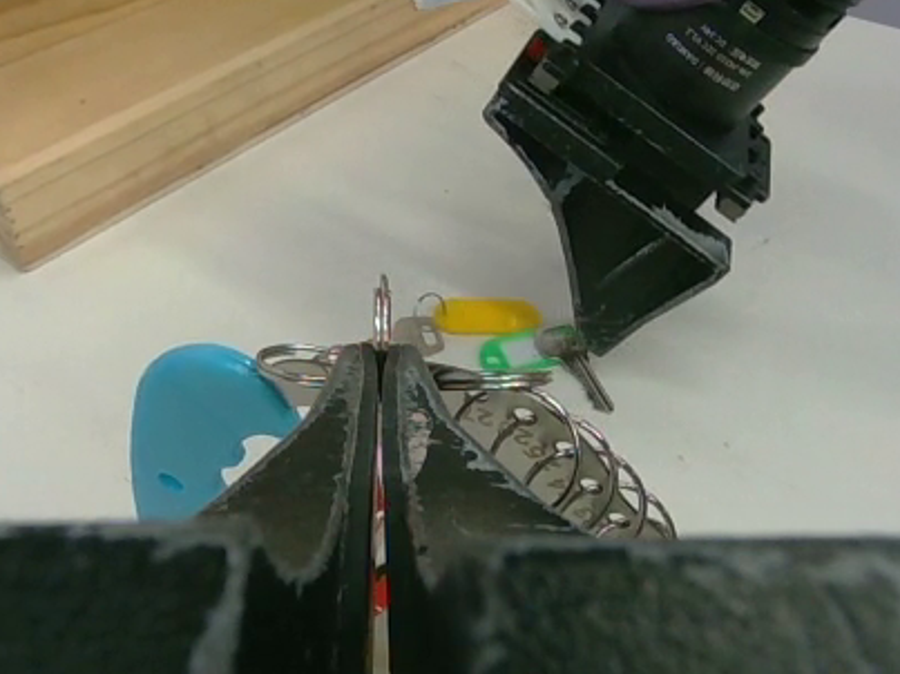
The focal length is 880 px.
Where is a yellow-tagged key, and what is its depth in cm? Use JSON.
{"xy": [458, 318], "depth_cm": 40.1}
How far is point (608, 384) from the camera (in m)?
0.369
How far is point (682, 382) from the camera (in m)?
0.369
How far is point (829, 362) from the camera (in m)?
0.377
